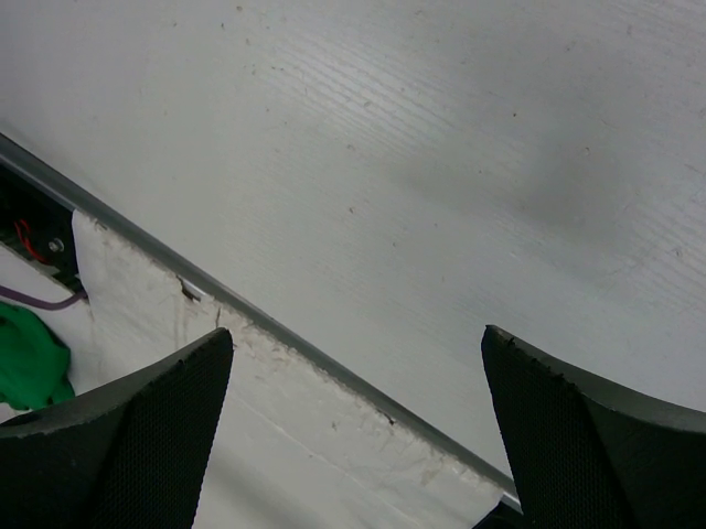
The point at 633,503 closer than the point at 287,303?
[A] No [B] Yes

B

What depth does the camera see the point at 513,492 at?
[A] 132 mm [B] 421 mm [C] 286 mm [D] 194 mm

C

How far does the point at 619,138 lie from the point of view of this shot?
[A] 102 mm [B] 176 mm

B

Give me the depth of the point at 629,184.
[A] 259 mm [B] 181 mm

B

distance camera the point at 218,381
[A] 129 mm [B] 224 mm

A

